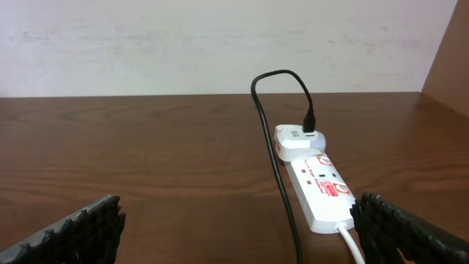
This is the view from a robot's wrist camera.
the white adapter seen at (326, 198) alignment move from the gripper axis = Right 11.2 cm; down 12.0 cm.
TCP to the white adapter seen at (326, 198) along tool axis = 15.3 cm.
